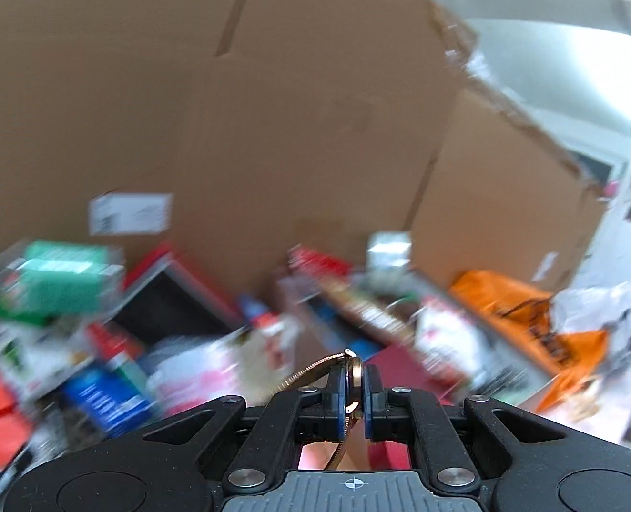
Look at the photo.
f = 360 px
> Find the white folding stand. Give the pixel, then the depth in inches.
not found
> Range to the orange bag?
27.5 in
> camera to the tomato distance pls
tomato not found
